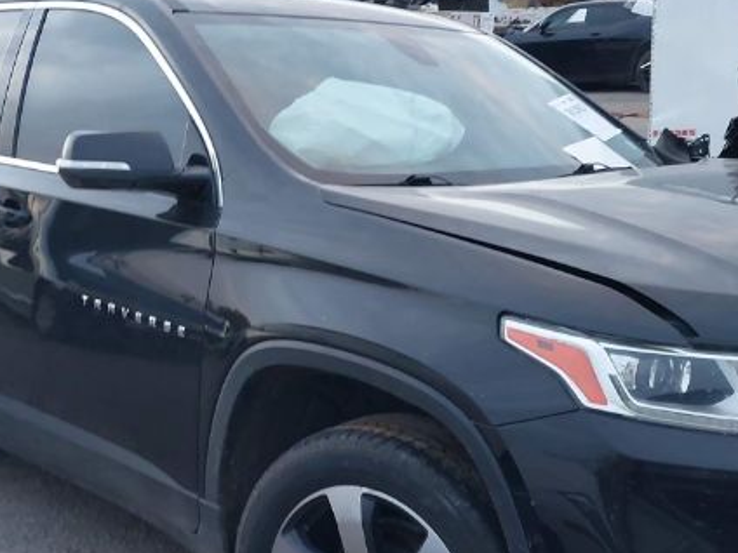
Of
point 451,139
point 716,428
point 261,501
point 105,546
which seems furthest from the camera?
point 105,546

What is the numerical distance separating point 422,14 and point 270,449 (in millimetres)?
1915

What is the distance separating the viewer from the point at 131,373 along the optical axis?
3.54 meters

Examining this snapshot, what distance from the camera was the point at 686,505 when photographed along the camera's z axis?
7.91 feet

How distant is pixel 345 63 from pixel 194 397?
1111 mm

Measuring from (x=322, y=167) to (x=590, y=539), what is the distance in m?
1.28

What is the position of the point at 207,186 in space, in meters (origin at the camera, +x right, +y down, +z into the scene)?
(-0.40, -0.22, 3.34)

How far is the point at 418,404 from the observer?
2.73 m

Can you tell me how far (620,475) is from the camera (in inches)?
95.9

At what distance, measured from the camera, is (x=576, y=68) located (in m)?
22.1

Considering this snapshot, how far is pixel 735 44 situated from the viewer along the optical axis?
881cm

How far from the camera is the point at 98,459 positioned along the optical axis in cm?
373

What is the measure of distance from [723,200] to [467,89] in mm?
1023

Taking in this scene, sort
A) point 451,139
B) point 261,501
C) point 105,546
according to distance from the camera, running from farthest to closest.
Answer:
point 105,546
point 451,139
point 261,501

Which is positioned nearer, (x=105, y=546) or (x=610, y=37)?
(x=105, y=546)

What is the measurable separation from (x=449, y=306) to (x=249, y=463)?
0.86 metres

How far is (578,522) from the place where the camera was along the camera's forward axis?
8.09ft

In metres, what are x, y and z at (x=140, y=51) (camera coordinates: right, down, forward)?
(-0.64, -0.63, 3.74)

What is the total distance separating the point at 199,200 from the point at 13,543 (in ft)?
5.66

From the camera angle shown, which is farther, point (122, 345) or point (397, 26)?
point (397, 26)

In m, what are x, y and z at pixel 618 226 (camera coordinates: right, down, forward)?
(0.55, -0.11, 2.90)

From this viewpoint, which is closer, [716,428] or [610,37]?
[716,428]

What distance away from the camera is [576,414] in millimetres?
2494
